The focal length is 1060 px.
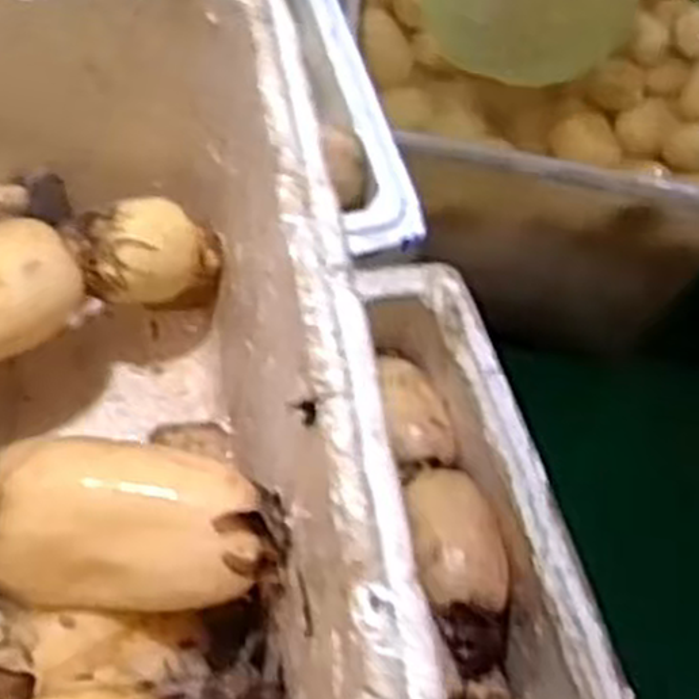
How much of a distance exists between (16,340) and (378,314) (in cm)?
34.1

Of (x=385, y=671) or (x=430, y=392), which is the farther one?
(x=430, y=392)

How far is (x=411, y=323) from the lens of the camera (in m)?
0.846

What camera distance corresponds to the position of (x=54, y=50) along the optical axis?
580 mm

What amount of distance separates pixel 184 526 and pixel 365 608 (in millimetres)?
142

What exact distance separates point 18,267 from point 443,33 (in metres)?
0.743

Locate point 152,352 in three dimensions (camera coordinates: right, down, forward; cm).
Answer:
(-13.3, 0.2, 71.8)

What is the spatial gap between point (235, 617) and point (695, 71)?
97.4cm

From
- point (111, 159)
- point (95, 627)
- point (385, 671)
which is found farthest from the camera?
point (111, 159)

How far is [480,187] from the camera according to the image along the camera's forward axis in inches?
48.52

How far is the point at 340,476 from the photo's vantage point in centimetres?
43.7

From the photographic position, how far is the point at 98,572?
53.6cm

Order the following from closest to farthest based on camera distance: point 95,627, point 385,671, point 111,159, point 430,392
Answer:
point 385,671, point 95,627, point 111,159, point 430,392

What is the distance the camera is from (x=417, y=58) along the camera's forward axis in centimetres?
135.2

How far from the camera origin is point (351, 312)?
1.582ft

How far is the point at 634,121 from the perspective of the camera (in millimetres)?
1278

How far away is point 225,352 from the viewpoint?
2.323 ft

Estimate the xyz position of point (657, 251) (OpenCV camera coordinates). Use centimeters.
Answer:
(36.5, -12.3, 133.0)

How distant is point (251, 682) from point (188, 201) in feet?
0.951

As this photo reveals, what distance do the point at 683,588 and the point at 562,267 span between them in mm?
712

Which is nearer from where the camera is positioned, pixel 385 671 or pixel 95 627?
pixel 385 671

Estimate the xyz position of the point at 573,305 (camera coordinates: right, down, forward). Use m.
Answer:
(0.292, -0.064, 1.467)
